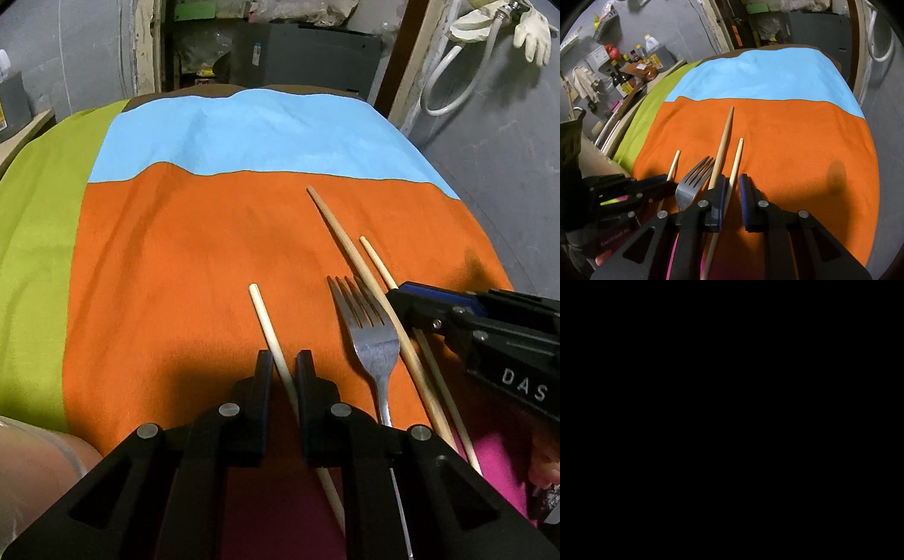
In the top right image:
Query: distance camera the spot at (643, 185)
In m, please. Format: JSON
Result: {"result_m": 0.118}
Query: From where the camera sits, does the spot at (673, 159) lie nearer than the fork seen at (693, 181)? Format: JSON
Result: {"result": false}
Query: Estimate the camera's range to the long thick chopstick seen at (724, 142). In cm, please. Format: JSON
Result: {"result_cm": 14.7}
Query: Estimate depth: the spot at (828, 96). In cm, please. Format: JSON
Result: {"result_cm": 12.7}
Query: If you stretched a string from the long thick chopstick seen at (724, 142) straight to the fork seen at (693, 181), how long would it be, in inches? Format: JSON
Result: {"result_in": 2.1}
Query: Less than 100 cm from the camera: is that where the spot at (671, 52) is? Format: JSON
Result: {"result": true}
